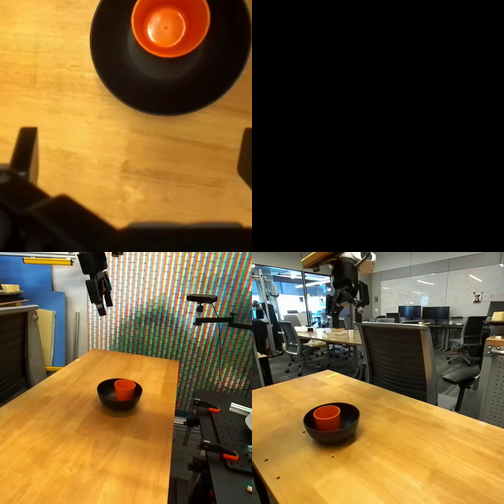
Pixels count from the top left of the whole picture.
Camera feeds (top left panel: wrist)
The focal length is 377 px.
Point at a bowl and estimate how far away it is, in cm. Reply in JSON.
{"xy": [172, 97], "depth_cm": 46.0}
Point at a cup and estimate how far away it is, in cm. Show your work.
Position in the image: (171, 17)
Edges: (131, 19), (210, 19)
Apparent span = 210 - 131 = 79 px
True span: about 8.8 cm
Depth = focal length * true span / apparent span = 377 * 8.8 / 79 = 42.0 cm
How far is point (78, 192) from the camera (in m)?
0.528
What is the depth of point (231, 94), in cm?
47.3
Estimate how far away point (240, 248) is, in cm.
8.8
